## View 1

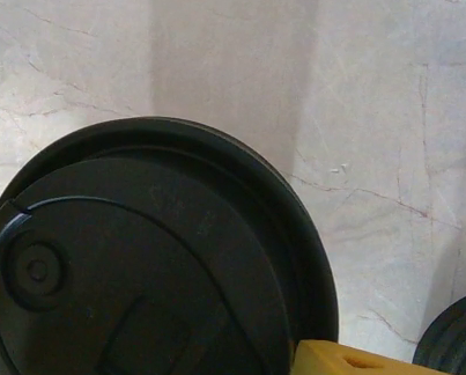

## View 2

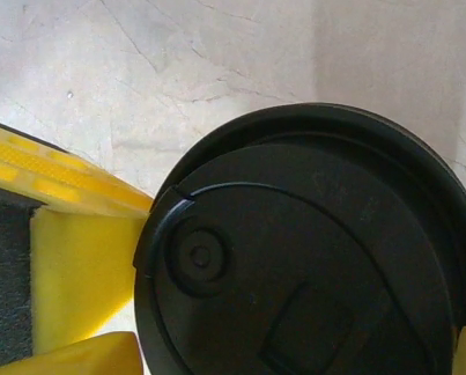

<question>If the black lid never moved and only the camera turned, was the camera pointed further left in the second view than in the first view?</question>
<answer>yes</answer>
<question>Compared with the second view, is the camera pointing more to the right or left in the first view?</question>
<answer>right</answer>
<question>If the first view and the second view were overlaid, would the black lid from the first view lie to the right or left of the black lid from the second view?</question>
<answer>left</answer>
